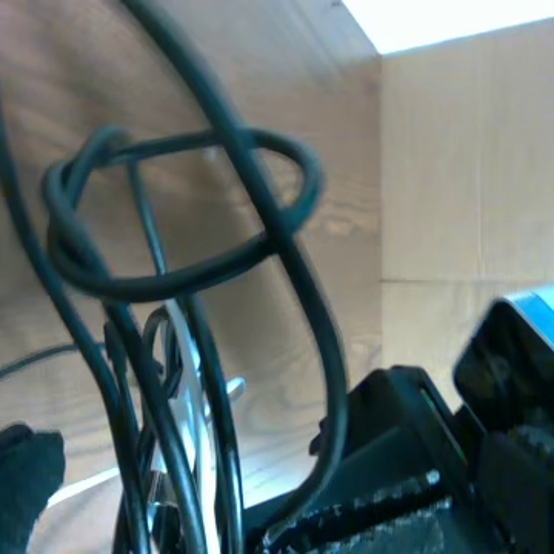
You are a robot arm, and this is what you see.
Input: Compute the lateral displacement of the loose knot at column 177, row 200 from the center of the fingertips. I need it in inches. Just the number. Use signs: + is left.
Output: 3.0
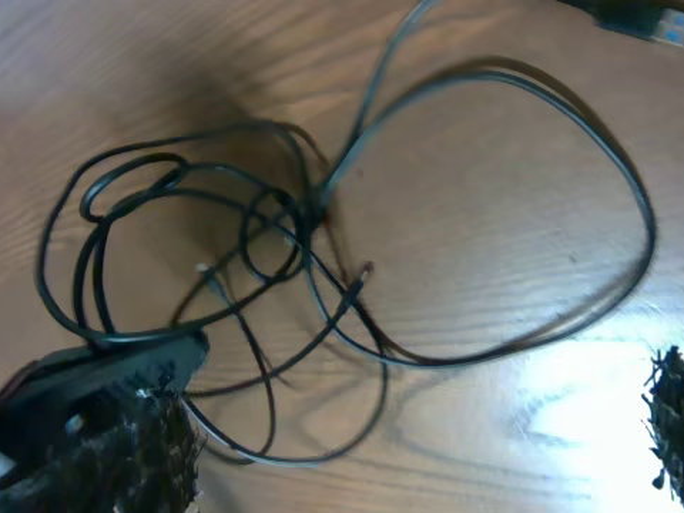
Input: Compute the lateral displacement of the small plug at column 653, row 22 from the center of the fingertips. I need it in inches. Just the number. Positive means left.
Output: -4.3
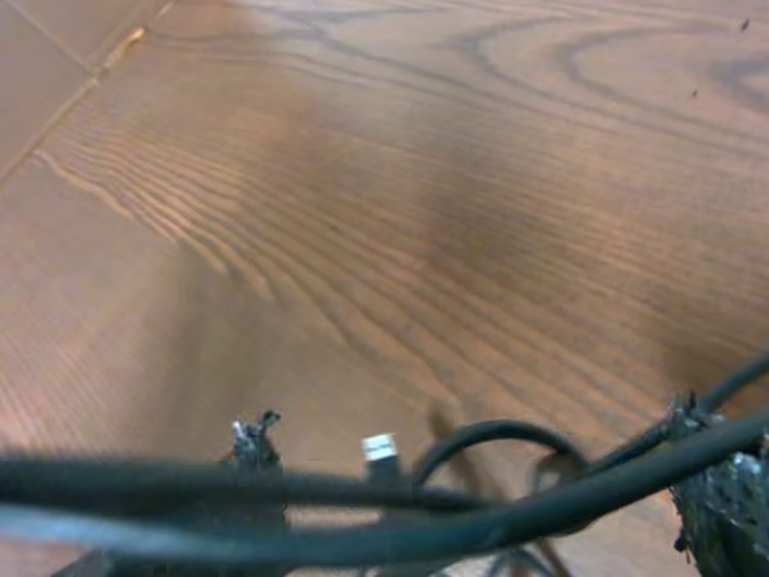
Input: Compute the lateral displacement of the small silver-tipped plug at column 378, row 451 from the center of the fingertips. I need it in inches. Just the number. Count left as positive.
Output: 1.7
